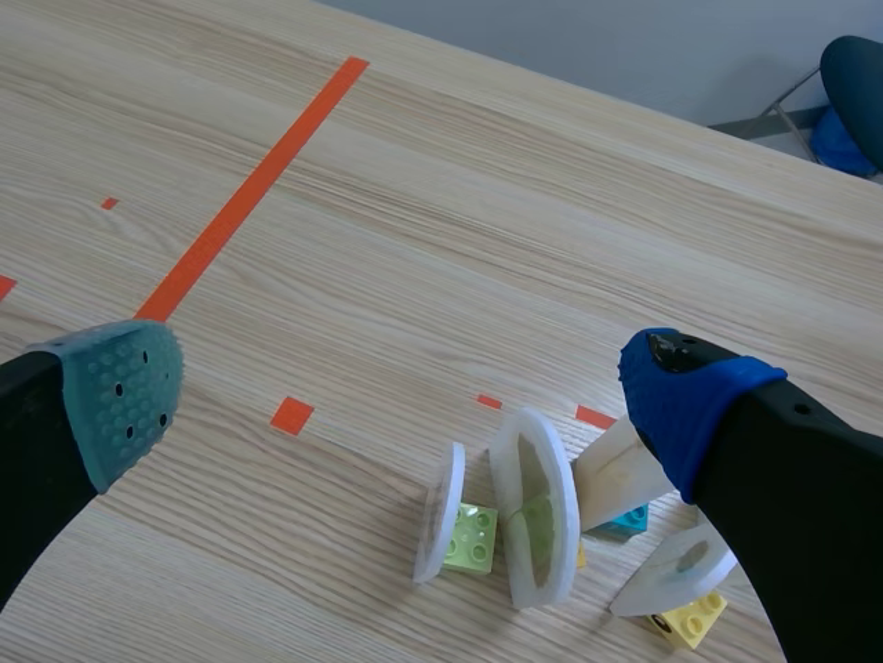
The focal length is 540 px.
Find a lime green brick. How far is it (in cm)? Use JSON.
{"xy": [473, 536], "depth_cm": 28.8}
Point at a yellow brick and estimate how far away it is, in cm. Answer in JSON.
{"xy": [696, 618], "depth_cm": 27.3}
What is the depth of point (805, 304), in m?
0.403
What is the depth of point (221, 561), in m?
0.282
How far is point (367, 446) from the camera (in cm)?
31.9
